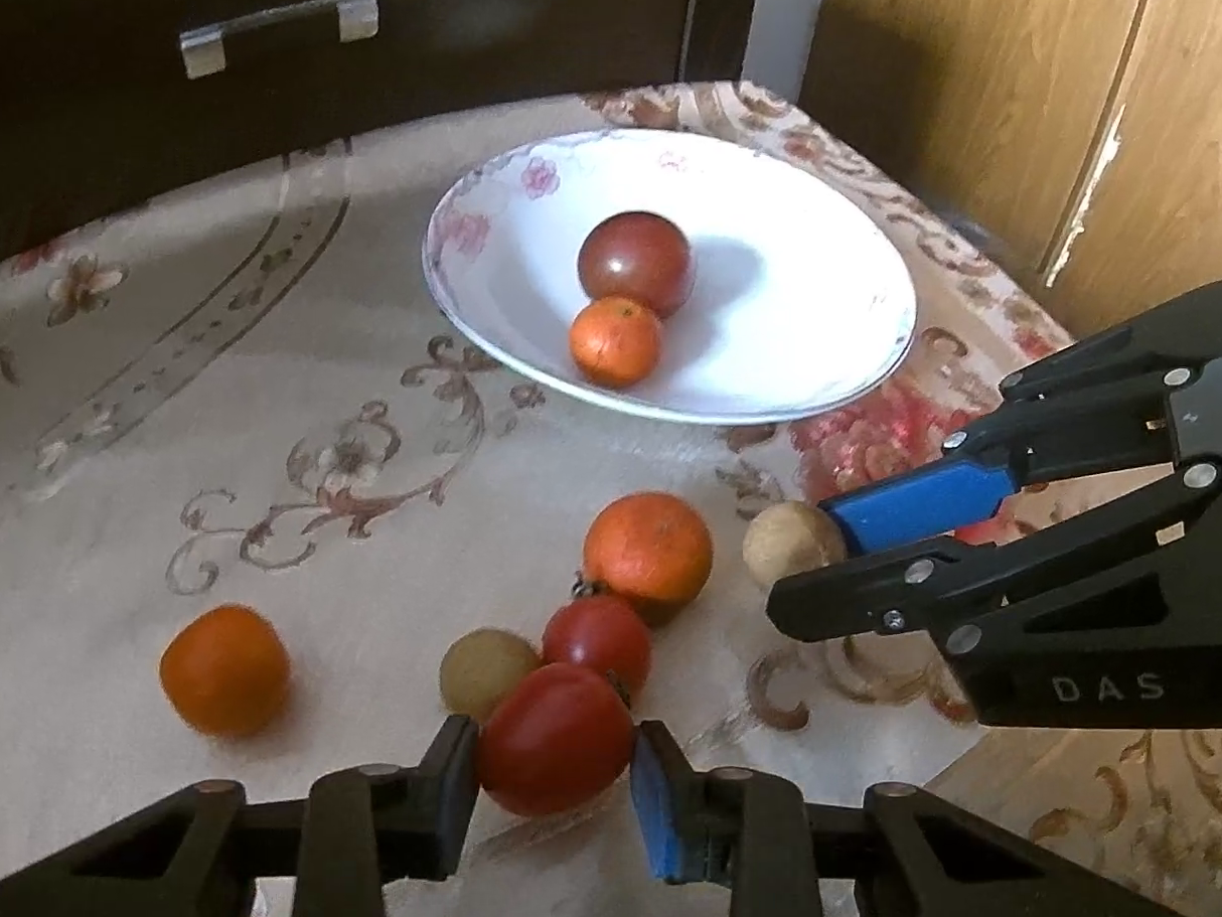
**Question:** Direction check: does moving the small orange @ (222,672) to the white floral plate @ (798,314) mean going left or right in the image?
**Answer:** Right

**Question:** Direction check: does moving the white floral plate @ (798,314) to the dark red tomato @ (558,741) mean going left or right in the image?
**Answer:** Left

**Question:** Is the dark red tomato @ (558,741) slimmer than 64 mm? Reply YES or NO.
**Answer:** YES

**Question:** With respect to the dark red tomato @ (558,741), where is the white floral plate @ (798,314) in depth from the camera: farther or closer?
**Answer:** Farther

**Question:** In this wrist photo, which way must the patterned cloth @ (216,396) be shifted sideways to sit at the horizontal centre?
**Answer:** Right

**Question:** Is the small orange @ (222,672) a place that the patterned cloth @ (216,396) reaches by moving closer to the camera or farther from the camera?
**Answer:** Closer

